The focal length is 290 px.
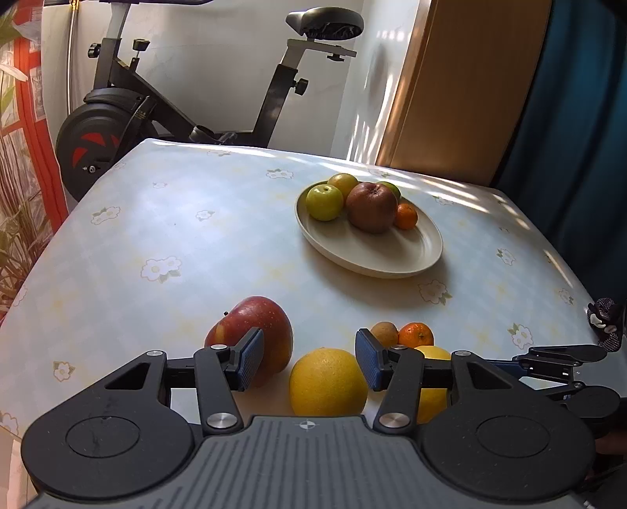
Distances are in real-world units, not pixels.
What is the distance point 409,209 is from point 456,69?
37.7cm

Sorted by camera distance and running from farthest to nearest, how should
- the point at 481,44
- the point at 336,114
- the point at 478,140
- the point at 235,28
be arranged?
1. the point at 336,114
2. the point at 235,28
3. the point at 478,140
4. the point at 481,44

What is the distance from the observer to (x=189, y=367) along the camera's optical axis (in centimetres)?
9.1

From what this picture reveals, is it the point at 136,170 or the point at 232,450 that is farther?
the point at 136,170

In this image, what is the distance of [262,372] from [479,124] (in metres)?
0.69

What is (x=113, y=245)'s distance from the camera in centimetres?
29.4

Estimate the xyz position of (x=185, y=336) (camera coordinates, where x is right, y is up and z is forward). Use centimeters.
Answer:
(-10.8, -6.2, 23.7)

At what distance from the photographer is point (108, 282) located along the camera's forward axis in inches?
10.10

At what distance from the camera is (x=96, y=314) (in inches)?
8.94

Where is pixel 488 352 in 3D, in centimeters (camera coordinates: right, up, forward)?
(20.1, -9.8, 27.3)

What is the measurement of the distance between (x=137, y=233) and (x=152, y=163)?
202 mm

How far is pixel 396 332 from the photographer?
9.93 inches

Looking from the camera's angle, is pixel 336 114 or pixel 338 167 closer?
pixel 338 167

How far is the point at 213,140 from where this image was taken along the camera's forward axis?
655mm

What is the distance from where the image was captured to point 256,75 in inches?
37.28

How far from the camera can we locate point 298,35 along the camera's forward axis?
844mm

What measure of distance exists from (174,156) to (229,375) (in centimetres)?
50.5

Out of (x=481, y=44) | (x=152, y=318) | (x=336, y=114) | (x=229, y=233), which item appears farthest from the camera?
(x=336, y=114)

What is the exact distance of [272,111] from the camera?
0.80 metres

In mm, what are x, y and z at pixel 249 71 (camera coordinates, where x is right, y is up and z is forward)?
(-228, 740, 932)

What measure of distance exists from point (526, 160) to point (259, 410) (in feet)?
2.68

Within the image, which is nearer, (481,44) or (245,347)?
(245,347)

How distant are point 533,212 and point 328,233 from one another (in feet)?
2.08
